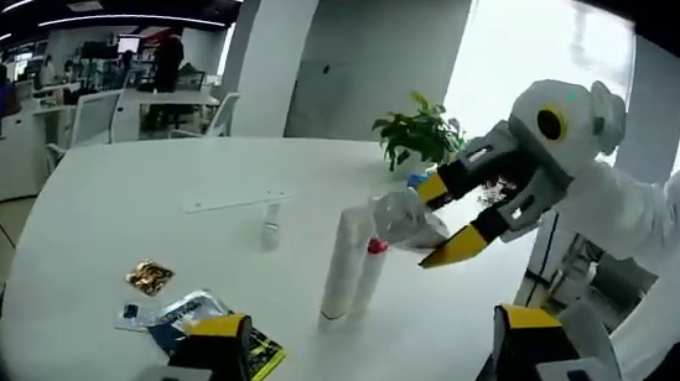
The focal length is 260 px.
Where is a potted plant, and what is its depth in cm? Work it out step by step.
Position in the image: (424, 136)
Edges: (387, 158), (443, 116)
Apparent size = √((443 − 387)² + (158 − 116)²) = 70 px
Real size ≈ 29.6 cm
Distance = focal length × real size / apparent size = 260 × 29.6 / 70 = 109.9 cm
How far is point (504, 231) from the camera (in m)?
0.17
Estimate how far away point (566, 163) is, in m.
0.15
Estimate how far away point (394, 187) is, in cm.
96.3
